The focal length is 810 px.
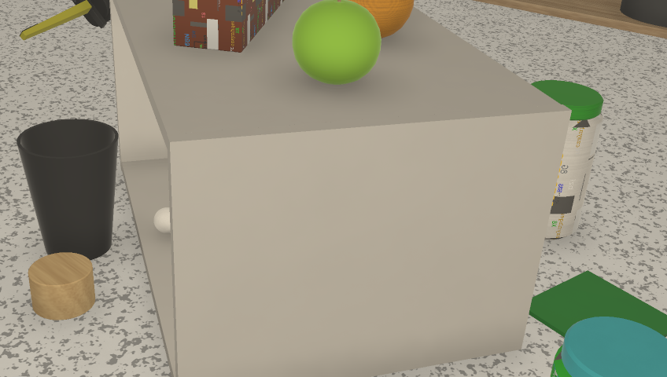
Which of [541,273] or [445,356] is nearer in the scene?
[445,356]

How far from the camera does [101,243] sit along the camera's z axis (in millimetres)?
751

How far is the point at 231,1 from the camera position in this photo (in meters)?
0.63

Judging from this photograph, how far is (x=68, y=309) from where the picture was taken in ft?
2.19

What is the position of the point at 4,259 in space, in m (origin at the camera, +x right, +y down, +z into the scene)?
(-0.302, 0.065, 0.744)

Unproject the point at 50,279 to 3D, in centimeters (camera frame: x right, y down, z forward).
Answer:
(-23.0, 7.4, 66.1)

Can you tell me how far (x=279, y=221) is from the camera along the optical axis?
1.764ft

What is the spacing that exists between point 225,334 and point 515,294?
0.23m

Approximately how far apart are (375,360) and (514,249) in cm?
13.6

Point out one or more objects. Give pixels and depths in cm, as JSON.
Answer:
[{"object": "cup", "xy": [71, 183], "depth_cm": 69.9}, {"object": "cylinder", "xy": [61, 286], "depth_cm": 65.5}]

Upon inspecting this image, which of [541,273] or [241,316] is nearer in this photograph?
[241,316]

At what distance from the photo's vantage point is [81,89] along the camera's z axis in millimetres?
1127

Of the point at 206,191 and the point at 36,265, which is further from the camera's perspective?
the point at 36,265

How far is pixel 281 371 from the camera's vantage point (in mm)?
599

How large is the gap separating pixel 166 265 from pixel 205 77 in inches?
8.41

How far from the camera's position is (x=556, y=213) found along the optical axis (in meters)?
0.81

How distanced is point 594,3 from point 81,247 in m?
1.29

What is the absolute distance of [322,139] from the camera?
52.0 centimetres
